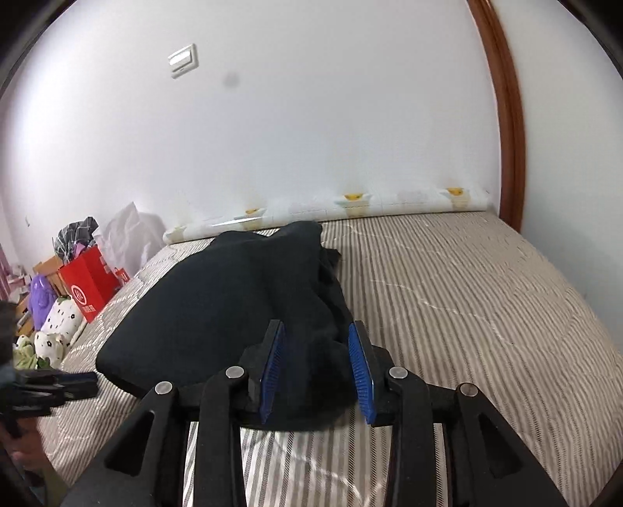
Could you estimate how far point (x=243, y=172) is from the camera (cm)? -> Depth: 55.4 cm.
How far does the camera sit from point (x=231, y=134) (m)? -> That's 0.506 m.
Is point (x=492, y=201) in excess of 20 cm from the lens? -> yes
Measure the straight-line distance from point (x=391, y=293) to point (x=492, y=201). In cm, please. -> Approximately 48.7 cm.
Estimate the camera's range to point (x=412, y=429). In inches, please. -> 2.0 in from the camera.
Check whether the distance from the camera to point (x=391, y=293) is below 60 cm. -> yes
